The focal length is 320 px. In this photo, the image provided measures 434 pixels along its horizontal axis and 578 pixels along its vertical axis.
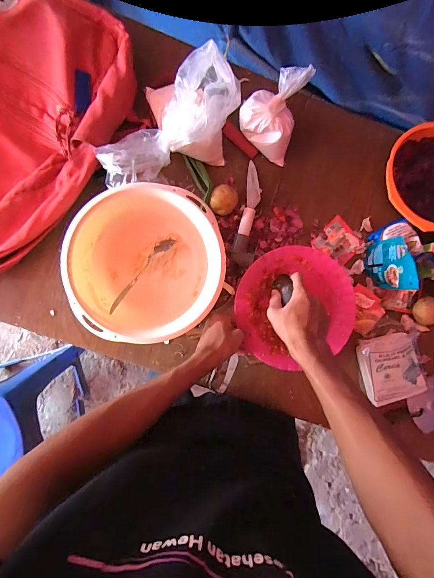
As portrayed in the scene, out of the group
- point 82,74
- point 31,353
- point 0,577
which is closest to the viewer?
point 0,577

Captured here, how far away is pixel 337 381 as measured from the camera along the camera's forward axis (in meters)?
0.391

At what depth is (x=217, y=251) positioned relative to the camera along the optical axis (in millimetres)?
524

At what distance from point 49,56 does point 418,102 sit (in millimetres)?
854

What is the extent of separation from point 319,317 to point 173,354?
279 mm

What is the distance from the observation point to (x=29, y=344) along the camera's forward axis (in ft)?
4.196

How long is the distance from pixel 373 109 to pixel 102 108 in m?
0.749

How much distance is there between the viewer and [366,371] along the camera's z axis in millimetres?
613

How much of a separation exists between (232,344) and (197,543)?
29.6 cm

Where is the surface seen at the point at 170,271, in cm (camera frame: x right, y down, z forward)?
(-8.7, -3.3, 60.5)

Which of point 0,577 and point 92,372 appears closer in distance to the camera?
point 0,577

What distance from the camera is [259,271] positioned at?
0.591m

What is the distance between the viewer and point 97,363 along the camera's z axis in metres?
1.304

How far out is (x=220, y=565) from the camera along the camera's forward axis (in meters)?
0.214

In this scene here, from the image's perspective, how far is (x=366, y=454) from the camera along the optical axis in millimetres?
325

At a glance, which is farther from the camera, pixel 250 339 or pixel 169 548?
pixel 250 339

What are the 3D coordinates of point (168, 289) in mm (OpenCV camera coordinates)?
(-92, 1, 612)

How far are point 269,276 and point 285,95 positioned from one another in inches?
11.76

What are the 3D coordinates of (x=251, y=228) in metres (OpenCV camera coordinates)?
(0.065, -0.115, 0.614)

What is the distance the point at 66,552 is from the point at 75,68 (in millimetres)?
645

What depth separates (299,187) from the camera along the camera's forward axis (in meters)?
0.644

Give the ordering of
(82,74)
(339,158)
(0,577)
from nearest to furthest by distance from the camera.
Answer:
(0,577) → (82,74) → (339,158)
